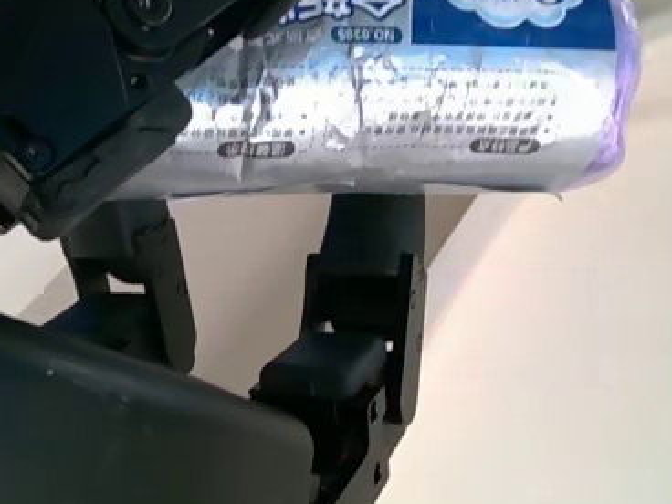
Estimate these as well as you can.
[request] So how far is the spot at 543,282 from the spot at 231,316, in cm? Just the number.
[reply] 28.1
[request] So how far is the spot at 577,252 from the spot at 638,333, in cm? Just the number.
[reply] 8.2
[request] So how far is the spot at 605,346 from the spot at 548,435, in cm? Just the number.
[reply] 8.8
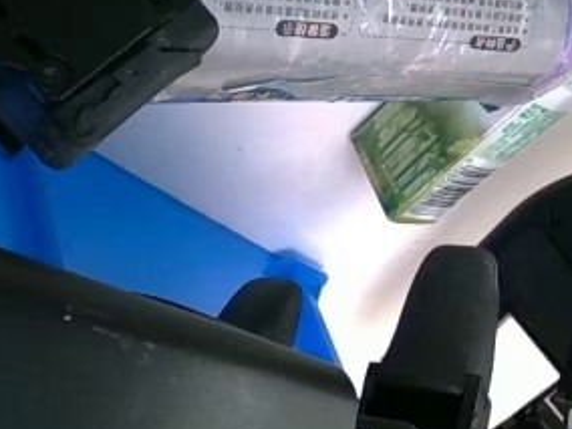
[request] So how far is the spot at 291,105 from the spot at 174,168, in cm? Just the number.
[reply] 4.3
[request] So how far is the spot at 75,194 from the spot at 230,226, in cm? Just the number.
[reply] 9.0
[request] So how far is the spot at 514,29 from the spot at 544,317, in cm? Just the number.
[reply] 12.4
